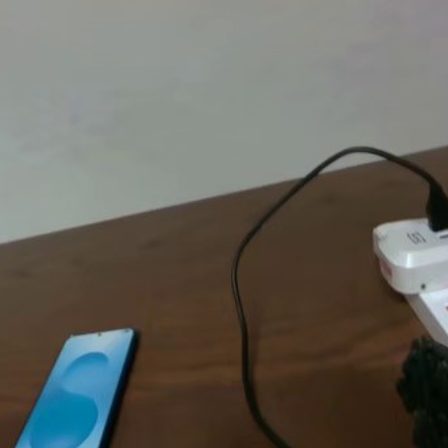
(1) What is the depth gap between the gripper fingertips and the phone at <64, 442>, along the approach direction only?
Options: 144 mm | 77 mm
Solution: 144 mm
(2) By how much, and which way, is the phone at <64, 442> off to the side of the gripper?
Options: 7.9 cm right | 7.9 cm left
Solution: 7.9 cm left
